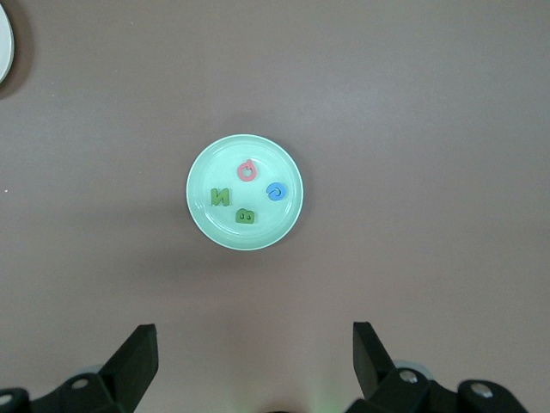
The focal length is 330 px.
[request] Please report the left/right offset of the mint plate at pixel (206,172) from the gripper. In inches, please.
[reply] 4.2 in to the left
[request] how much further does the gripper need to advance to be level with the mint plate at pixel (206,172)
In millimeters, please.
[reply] 424 mm
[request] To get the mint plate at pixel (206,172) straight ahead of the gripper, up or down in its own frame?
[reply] up
